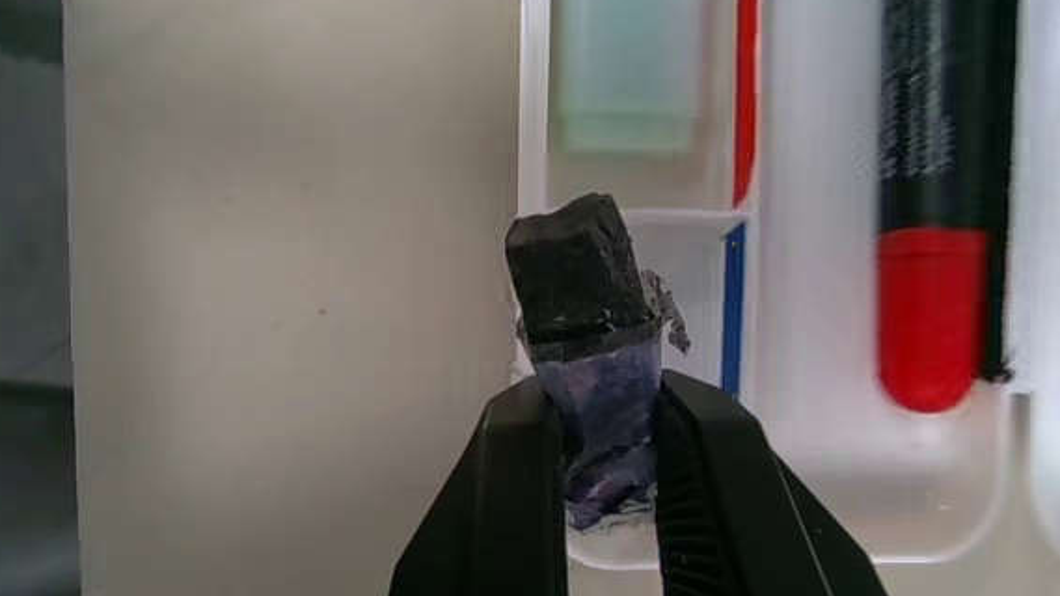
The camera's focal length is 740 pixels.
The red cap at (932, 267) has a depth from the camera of 137 millimetres.
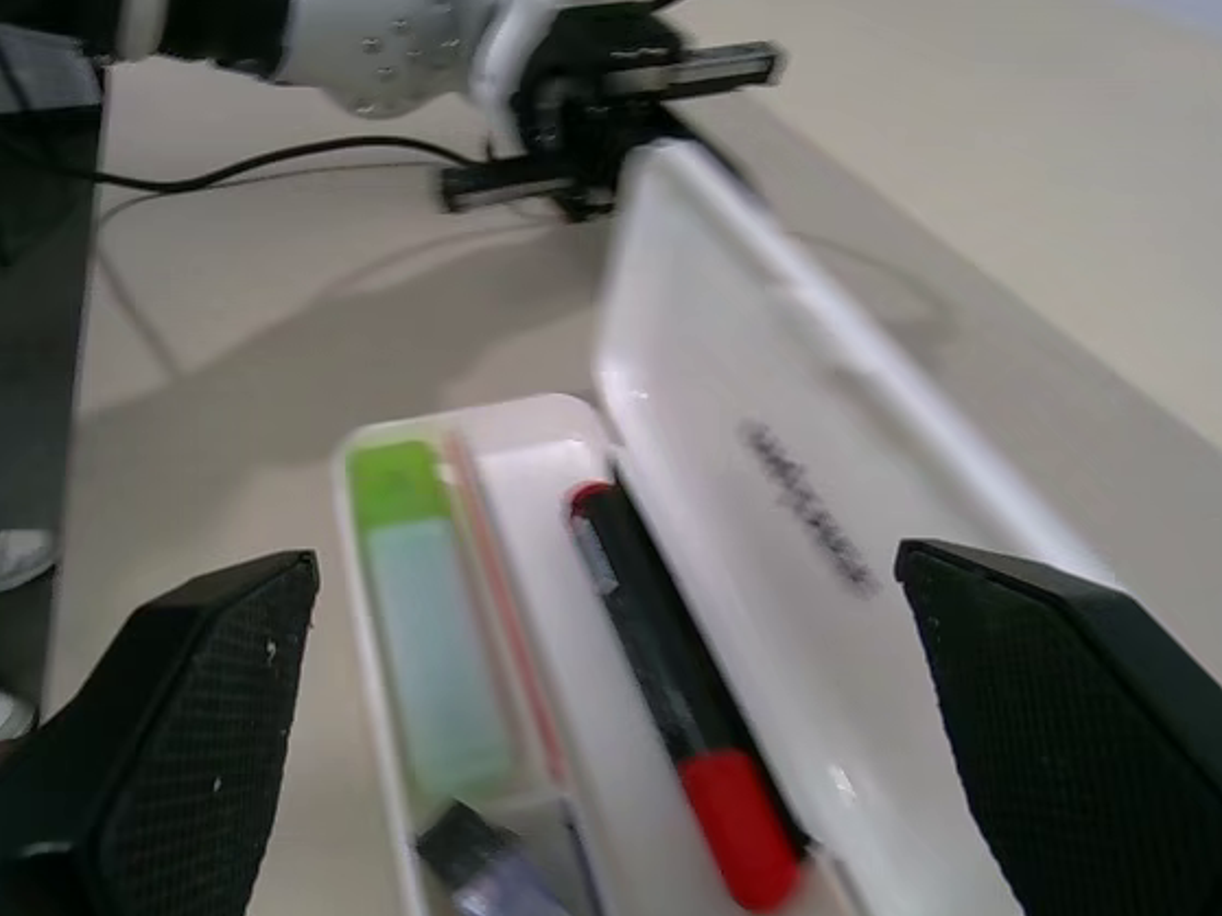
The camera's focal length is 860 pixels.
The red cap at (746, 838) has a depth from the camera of 192 millimetres.
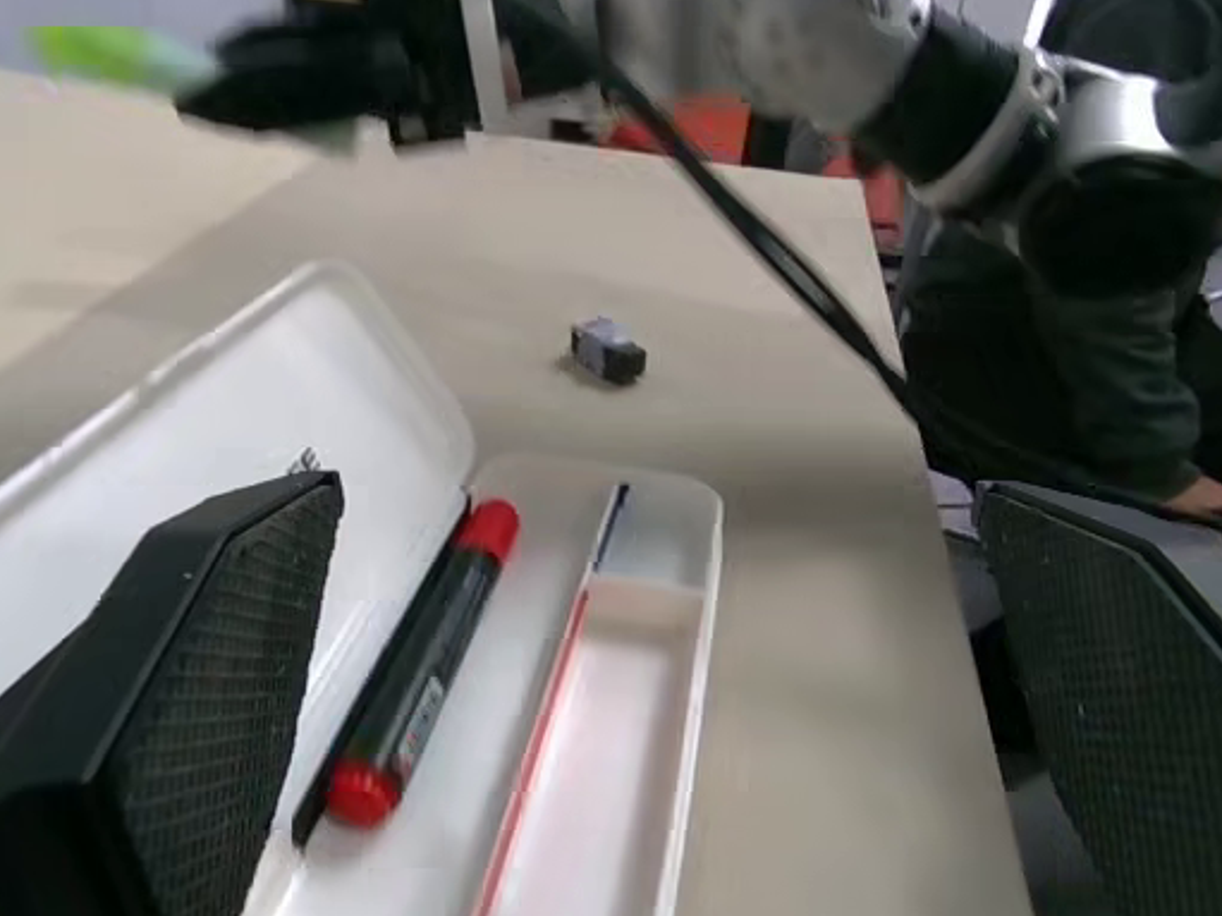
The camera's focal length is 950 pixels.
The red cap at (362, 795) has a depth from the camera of 224 millimetres.
